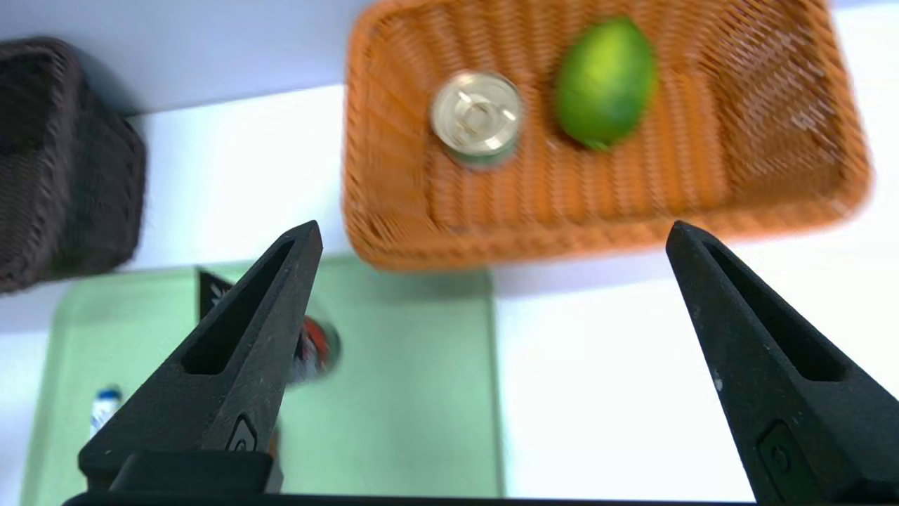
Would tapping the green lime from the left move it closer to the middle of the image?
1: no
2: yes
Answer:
1
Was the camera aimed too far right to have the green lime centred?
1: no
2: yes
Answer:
1
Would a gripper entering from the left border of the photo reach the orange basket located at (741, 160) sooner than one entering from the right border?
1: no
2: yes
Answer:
1
